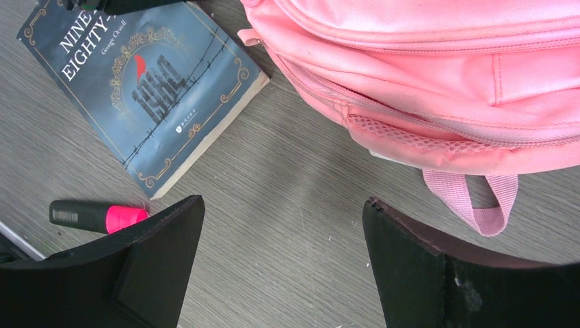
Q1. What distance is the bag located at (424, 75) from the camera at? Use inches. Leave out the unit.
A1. 6.1

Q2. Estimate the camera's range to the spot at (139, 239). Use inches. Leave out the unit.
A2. 3.5

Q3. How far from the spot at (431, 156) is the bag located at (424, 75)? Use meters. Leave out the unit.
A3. 0.043

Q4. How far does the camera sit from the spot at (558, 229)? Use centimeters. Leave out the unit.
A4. 19.7

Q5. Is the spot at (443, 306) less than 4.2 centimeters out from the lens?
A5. No.

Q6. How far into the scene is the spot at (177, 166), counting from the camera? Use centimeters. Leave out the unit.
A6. 25.1

